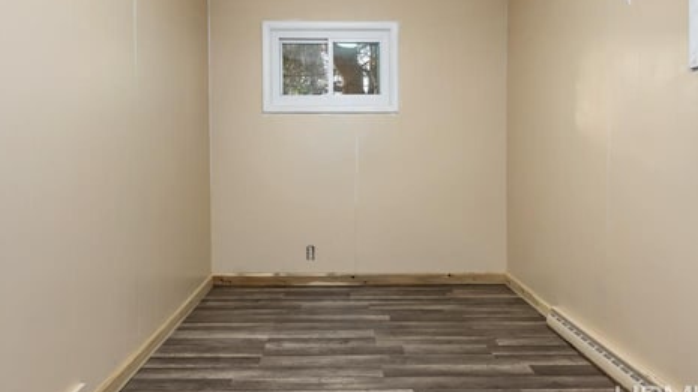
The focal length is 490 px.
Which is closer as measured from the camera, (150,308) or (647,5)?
(647,5)

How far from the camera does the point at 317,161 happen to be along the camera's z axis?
12.6ft

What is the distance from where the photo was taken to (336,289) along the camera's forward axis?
150 inches

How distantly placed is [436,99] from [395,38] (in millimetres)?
575

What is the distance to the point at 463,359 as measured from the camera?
255 centimetres

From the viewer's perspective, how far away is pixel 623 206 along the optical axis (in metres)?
2.28

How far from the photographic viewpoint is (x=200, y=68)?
3.48 meters

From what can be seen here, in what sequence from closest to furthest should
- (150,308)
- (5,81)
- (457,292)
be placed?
(5,81)
(150,308)
(457,292)

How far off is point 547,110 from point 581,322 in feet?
4.25

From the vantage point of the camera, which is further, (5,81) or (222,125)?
(222,125)

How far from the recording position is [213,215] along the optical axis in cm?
384

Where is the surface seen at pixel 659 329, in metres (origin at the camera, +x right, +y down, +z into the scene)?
(1.27, 0.54, 2.06)

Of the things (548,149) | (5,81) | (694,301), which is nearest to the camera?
(5,81)

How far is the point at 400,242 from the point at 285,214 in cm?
93

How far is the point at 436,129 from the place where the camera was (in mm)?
3852

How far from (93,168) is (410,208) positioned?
2.49m

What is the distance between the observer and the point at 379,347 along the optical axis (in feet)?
8.81

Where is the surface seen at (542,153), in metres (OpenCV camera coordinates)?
(1.27, -0.28, 3.22)

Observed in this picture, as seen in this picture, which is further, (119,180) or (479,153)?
(479,153)

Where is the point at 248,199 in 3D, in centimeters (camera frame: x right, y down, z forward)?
(-79, 2, 384)

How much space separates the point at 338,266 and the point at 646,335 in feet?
7.30

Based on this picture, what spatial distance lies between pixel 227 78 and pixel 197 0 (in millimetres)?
611

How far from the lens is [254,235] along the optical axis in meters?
3.87
